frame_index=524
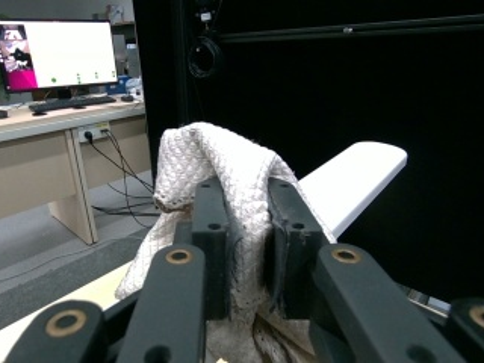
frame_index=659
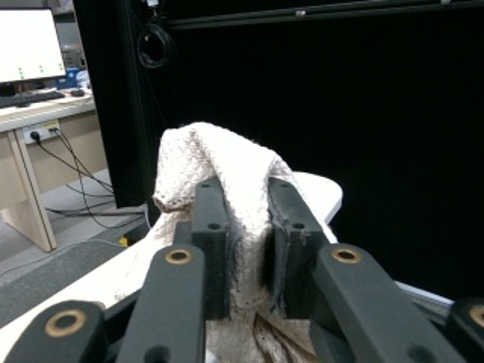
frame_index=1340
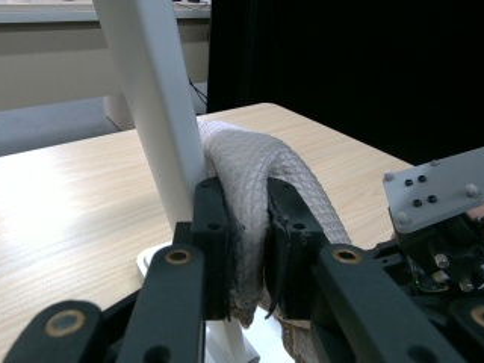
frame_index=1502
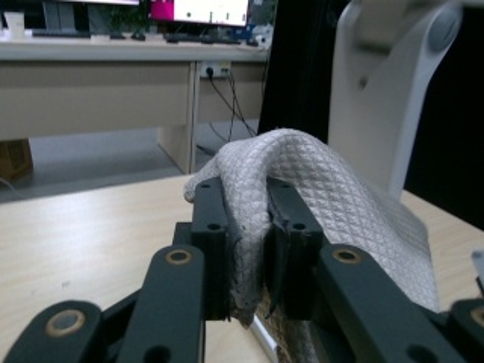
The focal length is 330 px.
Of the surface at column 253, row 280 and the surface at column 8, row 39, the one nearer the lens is the surface at column 253, row 280.
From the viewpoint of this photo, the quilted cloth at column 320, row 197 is 0.10 metres away.
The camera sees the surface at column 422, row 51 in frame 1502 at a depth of 0.11 metres.
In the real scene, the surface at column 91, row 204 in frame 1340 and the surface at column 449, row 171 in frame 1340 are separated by 0.35 metres, point to point.
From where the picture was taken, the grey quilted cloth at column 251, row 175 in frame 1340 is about 0.10 metres away.
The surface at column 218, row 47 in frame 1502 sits 1.73 metres from the camera.
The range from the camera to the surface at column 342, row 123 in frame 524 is 1.20 metres.
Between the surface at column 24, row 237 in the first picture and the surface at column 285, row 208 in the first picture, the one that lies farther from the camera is the surface at column 24, row 237 in the first picture.
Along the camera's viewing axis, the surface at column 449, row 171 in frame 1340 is 0.19 metres out.
